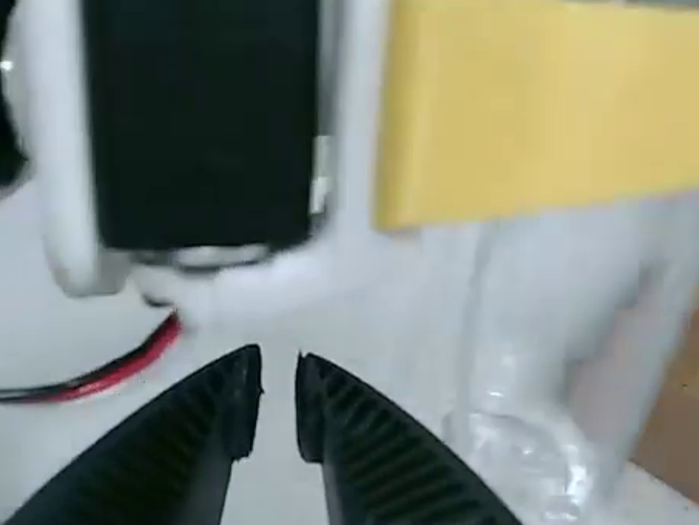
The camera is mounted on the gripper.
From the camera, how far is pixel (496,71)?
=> roughly 0.084 m
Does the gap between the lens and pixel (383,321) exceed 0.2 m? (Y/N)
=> Y
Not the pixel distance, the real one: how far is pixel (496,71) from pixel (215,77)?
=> roughly 0.033 m
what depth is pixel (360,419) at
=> roughly 0.114 m
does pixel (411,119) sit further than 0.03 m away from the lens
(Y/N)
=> Y
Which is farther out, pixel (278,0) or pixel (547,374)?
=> pixel (547,374)
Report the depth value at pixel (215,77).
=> roughly 0.080 m
